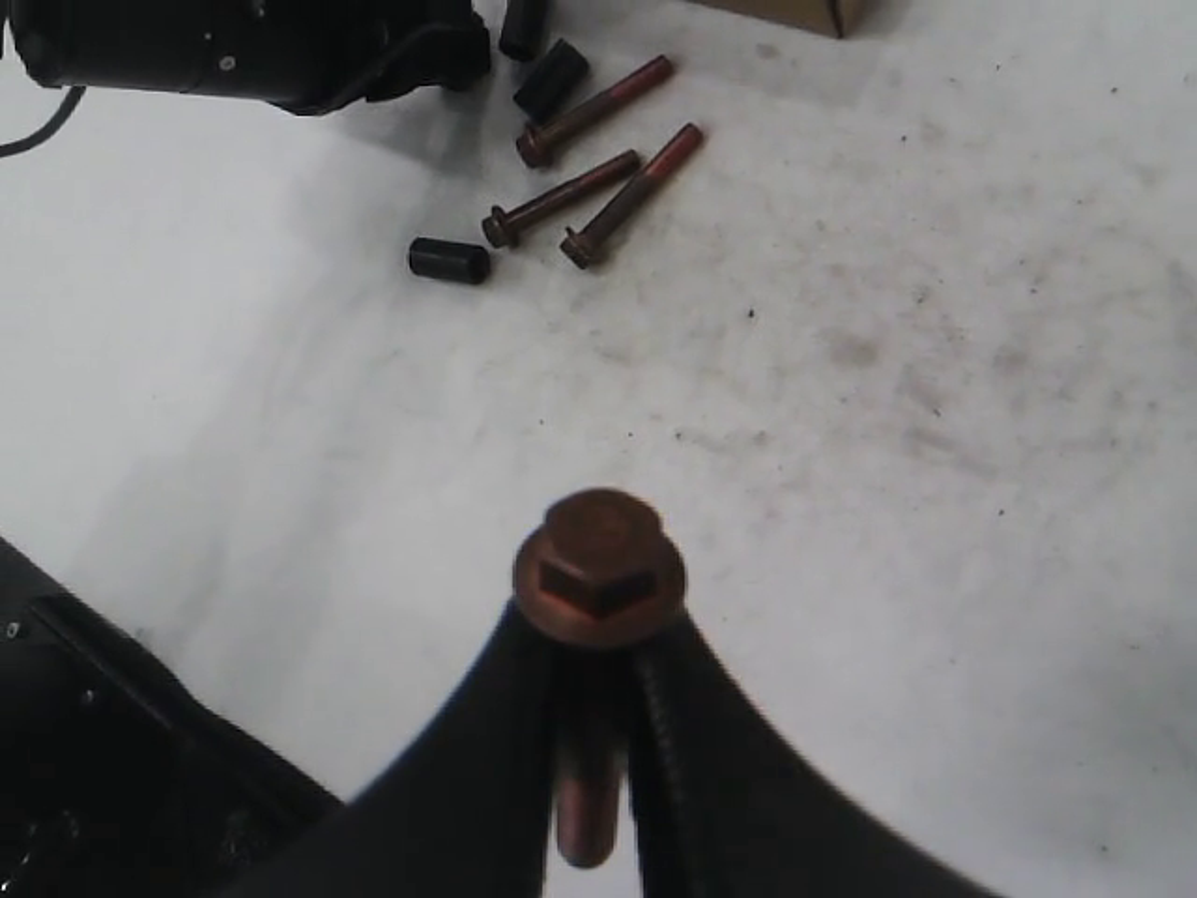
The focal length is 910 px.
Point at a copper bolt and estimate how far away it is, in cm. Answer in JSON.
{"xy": [599, 571], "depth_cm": 10.0}
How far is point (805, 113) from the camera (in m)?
0.360
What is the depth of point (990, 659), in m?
0.298
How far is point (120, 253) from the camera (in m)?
0.522
